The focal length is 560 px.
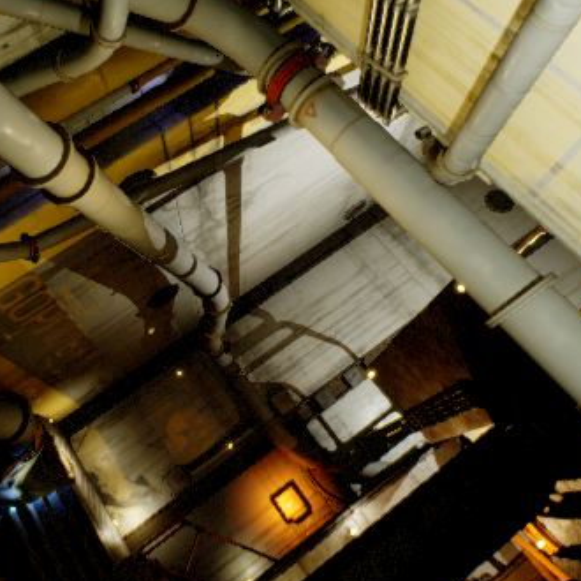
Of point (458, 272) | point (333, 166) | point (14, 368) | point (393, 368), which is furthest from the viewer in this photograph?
point (333, 166)

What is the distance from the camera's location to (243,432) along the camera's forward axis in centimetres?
1565

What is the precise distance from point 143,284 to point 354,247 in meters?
8.26

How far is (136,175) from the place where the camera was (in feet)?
26.0

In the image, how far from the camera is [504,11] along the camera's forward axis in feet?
12.4

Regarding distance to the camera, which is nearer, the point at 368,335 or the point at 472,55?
the point at 472,55

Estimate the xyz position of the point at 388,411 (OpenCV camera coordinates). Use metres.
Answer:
(2.45, 3.15, 16.33)

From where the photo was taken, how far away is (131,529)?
1460 cm

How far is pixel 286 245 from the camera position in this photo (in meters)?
15.7

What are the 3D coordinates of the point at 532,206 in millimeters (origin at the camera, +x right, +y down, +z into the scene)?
(1801, -674, 4723)

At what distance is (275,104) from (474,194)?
574 inches

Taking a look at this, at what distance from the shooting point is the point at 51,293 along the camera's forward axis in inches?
358

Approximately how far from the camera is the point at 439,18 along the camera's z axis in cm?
420

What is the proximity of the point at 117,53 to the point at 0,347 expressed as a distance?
6.22 m

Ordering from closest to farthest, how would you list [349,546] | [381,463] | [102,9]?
[102,9]
[349,546]
[381,463]

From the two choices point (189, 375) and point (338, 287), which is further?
point (338, 287)

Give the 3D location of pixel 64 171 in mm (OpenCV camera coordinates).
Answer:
(-2066, -1090, 4791)

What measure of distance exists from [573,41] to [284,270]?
13.9 meters

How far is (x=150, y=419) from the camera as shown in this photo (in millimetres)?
15536

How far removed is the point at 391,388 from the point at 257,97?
725 centimetres

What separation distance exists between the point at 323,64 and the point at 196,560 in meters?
13.0

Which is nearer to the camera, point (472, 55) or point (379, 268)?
point (472, 55)

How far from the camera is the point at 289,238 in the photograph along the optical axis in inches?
605
